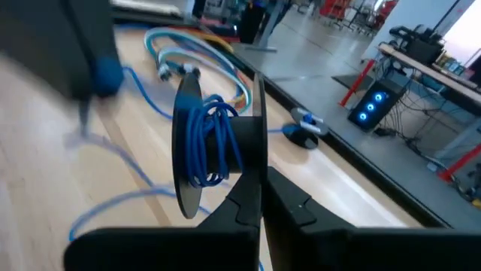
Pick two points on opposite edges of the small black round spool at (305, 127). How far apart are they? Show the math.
Actual span ≈ 5.7 cm
Opposite edges: (297, 145), (312, 115)
Span in the image = sqrt((312 - 297)^2 + (145 - 115)^2) = 34 px
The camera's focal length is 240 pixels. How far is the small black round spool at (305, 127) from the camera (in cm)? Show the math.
Distance from the camera = focal length * actual span / span in the image = 240 * 5.7 / 34 = 40.2 cm
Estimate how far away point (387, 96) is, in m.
2.324
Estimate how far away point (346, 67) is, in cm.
423.6
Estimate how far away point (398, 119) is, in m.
2.907
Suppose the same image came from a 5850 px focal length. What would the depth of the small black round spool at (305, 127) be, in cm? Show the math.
Distance from the camera = focal length * actual span / span in the image = 5850 * 5.7 / 34 = 980.7 cm
